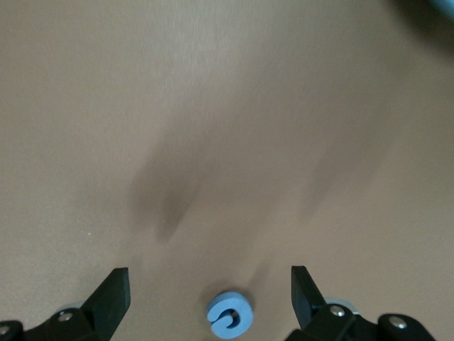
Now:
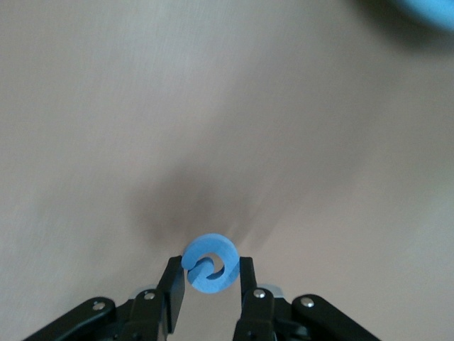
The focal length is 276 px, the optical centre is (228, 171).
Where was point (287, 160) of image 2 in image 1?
[349, 176]
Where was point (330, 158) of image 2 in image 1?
[389, 172]
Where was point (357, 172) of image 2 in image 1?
[415, 183]
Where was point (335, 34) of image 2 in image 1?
[391, 58]
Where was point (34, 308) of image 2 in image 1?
[142, 312]
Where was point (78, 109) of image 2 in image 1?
[172, 146]
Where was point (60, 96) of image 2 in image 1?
[157, 136]
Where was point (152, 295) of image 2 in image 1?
on the gripper
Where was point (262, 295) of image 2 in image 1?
on the gripper
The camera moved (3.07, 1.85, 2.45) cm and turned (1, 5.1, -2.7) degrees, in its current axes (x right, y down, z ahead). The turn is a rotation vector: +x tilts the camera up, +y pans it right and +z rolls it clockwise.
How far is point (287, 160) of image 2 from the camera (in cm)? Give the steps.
Match in image 1: (349, 176)
Lens distortion: small
Corrected for the turn = (349, 176) rotated by (-1, -5.1, 2.7) degrees = (320, 186)
Parallax in x = 320 - 287 = 33 px
Pixels from centre = 320 - 228 = 92 px
Depth = (focal length * move right - pixels from centre * move ahead) / parallax = (276 * 3.07 - 92 * 2.45) / 33 = (847.32 - 225.4) / 33 = 621.92 / 33 = 18.8 cm
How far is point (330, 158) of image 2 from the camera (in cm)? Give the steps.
Match in image 1: (389, 172)
Lens distortion: small
Corrected for the turn = (389, 172) rotated by (-1, -5.1, 2.7) degrees = (357, 183)
Parallax in x = 357 - 330 = 27 px
Pixels from centre = 357 - 228 = 129 px
Depth = (focal length * move right - pixels from centre * move ahead) / parallax = (276 * 3.07 - 129 * 2.45) / 27 = (847.32 - 316.05) / 27 = 531.27 / 27 = 19.7 cm
